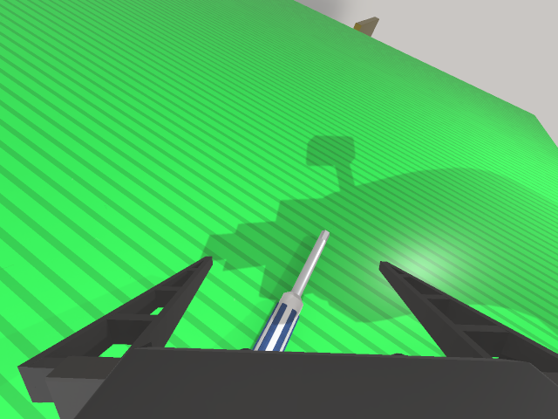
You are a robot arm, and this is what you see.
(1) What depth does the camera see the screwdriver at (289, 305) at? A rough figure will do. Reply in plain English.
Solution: I'd estimate 120 millimetres.
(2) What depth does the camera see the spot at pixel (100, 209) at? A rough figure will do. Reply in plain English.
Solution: I'd estimate 140 millimetres.
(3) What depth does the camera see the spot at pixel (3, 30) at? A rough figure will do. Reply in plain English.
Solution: I'd estimate 226 millimetres.
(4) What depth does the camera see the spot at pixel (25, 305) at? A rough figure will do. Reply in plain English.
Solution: I'd estimate 104 millimetres.
